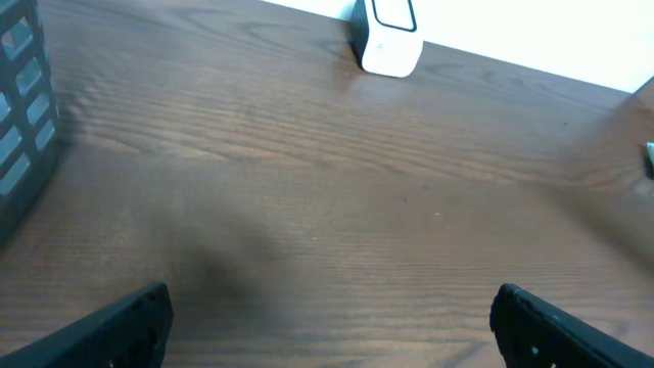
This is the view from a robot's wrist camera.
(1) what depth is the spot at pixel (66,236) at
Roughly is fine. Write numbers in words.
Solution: twenty-three centimetres
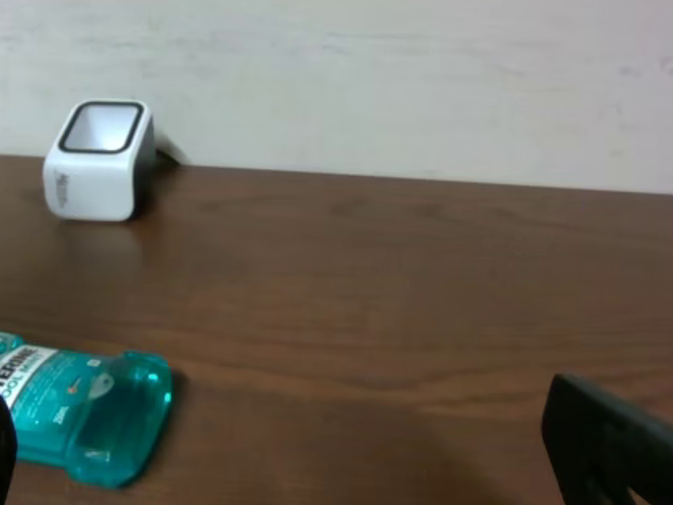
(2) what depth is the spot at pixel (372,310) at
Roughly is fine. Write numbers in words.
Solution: forty centimetres
